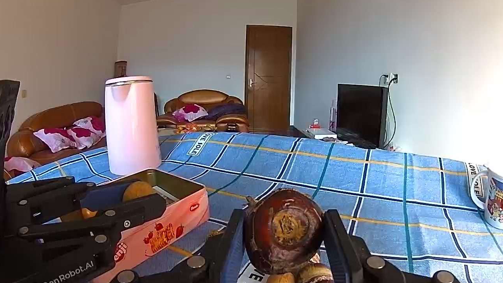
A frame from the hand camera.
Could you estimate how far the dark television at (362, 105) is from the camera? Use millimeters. 1800 millimeters
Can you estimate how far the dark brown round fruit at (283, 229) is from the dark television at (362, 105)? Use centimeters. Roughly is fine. 185 centimeters
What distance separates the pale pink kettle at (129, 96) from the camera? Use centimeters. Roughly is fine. 42 centimeters
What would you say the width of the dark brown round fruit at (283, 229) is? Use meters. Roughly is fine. 0.04 meters
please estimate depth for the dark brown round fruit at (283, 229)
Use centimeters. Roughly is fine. 11 centimeters
